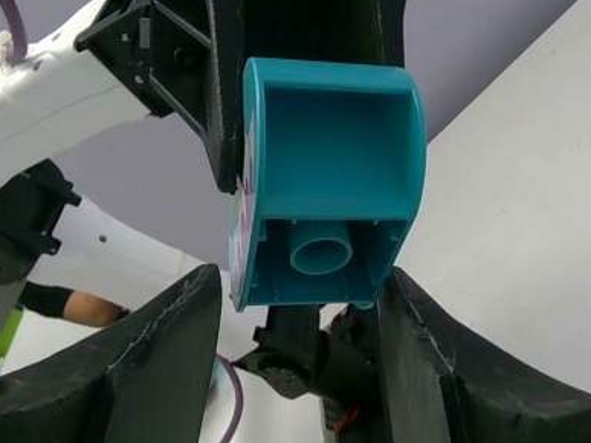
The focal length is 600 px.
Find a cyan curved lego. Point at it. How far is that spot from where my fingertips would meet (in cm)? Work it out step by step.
Where the fingertips would meet: pixel (299, 276), depth ≈ 14.9 cm
Cyan curved lego: pixel (324, 176), depth ≈ 11.1 cm
Ahead = object depth - fingertip depth = 11.1 - 14.9 = -3.8 cm
Right of the fingertips ≈ 0.6 cm
Down from the fingertips ≈ -2.3 cm
Total distance = √(ahead² + right² + down²) = √((-3.8)² + 0.6² + (-2.3)²) = 4.5 cm
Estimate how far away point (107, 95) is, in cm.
33.3
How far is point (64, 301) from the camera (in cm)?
122.5
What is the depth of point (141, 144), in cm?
77.1
